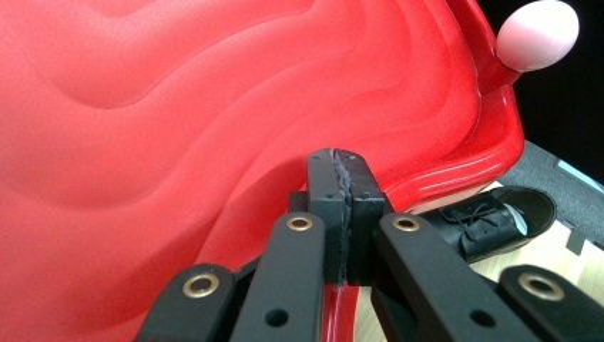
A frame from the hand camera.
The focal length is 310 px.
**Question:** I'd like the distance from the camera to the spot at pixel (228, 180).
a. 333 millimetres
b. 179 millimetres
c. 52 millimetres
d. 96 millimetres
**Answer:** d

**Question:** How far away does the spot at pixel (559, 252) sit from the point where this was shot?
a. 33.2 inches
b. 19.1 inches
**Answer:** b

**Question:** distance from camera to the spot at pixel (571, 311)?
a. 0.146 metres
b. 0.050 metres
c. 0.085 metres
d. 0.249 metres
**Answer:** b

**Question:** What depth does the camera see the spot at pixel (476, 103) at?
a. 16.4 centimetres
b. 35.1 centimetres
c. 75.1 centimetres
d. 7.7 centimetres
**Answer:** a

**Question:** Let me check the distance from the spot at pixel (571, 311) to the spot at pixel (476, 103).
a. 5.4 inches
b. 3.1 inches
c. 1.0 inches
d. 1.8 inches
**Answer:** a

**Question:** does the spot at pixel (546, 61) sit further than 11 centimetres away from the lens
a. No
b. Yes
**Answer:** b

